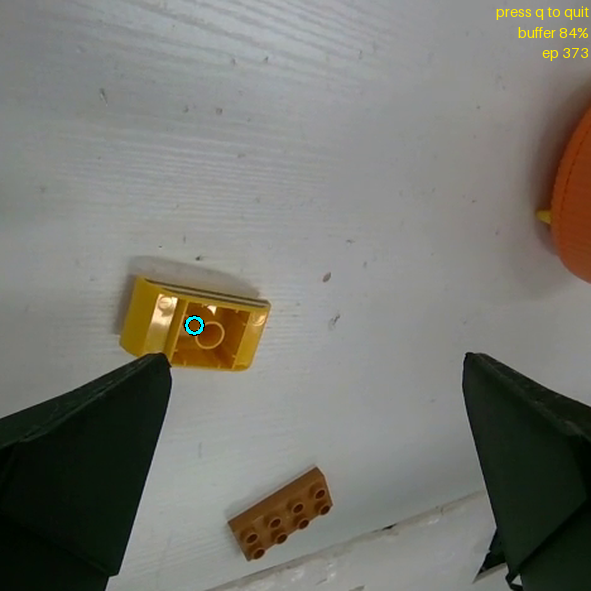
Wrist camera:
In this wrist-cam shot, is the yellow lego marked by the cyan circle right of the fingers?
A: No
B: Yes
A
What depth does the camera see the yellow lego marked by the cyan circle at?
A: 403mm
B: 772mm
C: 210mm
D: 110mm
C
